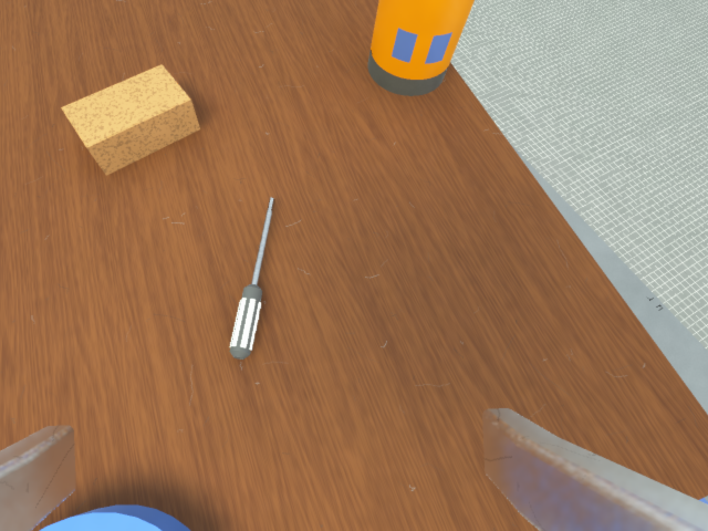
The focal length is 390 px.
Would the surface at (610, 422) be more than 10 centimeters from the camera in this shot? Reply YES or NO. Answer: YES
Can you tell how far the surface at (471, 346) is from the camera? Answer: The surface at (471, 346) sits about 23.1 centimeters away.
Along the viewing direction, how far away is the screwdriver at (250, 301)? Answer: I'd say 21.2 centimeters.
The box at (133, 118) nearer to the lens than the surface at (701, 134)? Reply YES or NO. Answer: YES
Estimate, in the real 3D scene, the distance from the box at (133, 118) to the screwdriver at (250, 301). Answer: Best guess: 14.2 centimeters.
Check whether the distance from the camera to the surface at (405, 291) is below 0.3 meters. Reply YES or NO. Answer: YES
